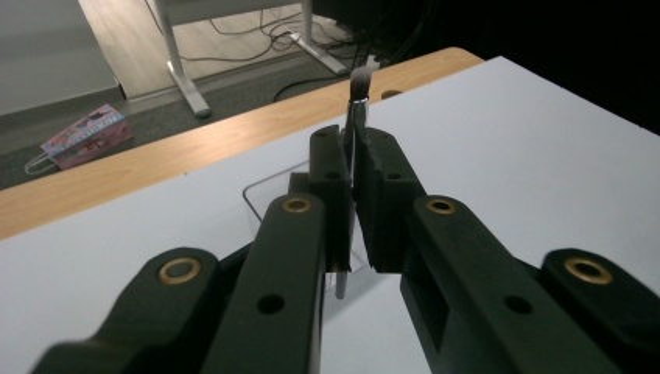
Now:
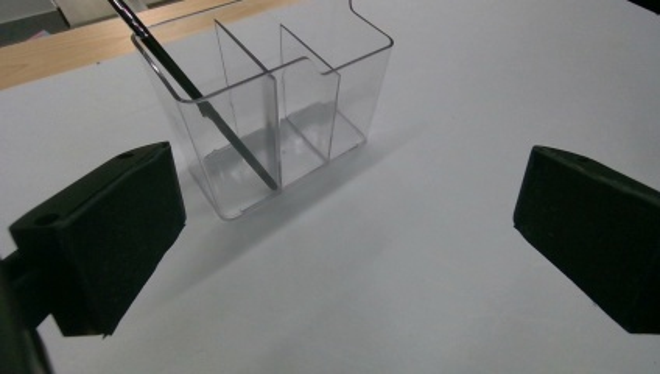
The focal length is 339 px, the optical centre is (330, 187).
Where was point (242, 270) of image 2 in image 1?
hidden
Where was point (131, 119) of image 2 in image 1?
[212, 223]
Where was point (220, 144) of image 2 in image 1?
hidden
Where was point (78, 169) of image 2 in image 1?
hidden
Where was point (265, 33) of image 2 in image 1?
hidden
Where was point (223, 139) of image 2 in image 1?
hidden
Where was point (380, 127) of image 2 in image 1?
hidden
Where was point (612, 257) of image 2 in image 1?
on the gripper
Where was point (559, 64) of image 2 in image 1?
[555, 175]
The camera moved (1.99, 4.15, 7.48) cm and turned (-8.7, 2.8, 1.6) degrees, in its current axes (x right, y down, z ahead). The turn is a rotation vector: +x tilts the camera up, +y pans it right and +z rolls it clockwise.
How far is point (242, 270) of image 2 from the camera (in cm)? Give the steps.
Same point in image 1: hidden, so can't triangulate
Estimated depth ≈ 20.2 cm
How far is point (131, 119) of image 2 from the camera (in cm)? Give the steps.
Same point in image 1: (212, 223)
Lens distortion: small
With the camera's turn undone = (212, 223) rotated by (8.7, -2.8, -1.6) degrees = (194, 175)
Disparity in x = 194 - 131 = 63 px
Pixels from centre = 194 - 330 = -136 px
Depth = (focal length * move right - pixels from centre * move ahead) / disparity = (339 * 1.99 - (-136) * 7.48) / 63 = (674.61 - (-1017.28)) / 63 = 1691.89 / 63 = 26.9 cm
